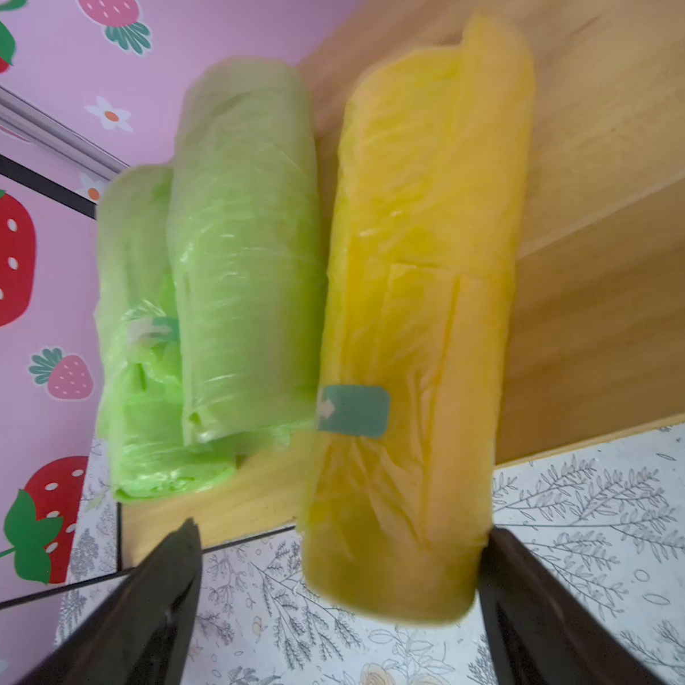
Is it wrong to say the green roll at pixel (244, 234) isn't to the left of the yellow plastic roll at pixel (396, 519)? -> yes
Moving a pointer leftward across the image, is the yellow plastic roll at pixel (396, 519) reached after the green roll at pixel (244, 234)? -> no
